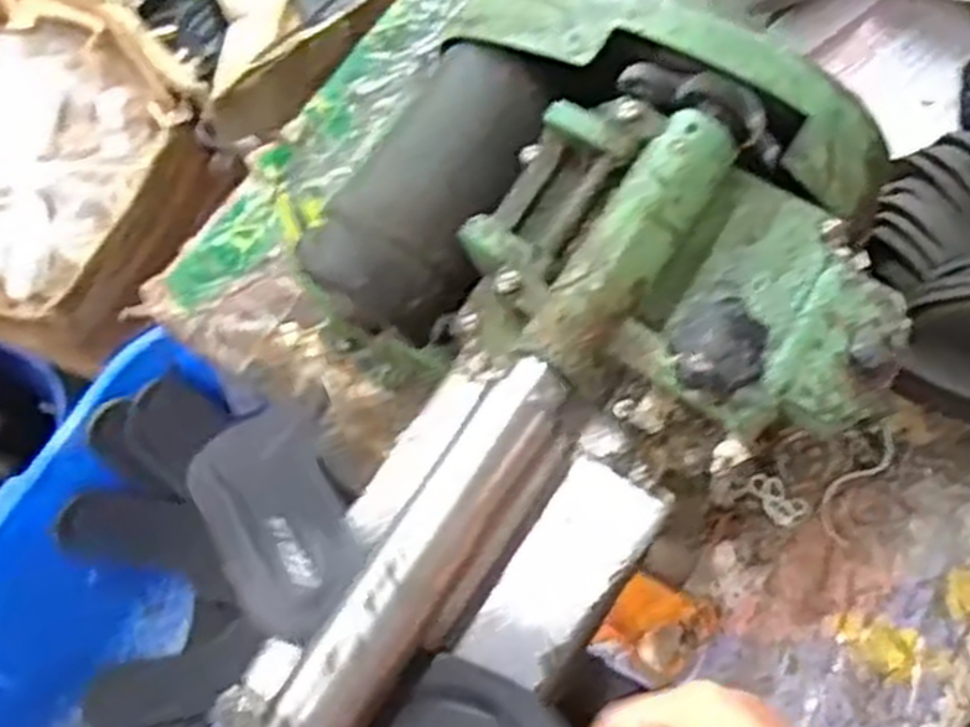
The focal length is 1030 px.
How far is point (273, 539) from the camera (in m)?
0.50
